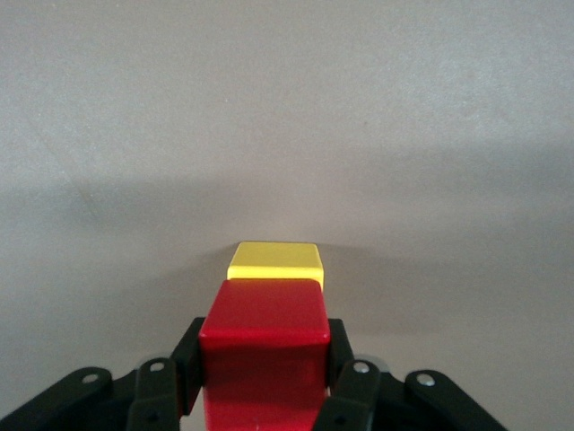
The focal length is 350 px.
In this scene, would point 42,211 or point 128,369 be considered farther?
point 128,369

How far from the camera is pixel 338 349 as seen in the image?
130 millimetres

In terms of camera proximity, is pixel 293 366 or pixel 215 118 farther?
pixel 215 118

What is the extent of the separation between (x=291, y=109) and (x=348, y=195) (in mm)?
64

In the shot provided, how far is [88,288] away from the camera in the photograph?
236 millimetres

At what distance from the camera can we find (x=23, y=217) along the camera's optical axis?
22.7 centimetres

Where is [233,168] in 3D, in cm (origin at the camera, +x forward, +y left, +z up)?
(21.9, 3.5, 3.2)

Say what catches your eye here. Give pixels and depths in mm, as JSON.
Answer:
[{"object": "red block", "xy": [263, 347], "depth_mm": 130}, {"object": "yellow block", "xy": [275, 261], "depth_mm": 189}]

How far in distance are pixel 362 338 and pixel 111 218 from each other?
18.7 cm

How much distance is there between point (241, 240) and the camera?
22.8 centimetres

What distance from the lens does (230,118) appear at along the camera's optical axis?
0.700 ft

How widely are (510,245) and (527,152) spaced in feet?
0.20

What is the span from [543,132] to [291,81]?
0.16m

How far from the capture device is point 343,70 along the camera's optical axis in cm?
20.7

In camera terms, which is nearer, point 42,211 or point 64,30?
point 64,30

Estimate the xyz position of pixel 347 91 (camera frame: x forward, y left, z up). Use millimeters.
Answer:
(209, -35, 77)

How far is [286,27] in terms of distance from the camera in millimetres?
203

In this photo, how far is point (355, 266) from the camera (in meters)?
0.23
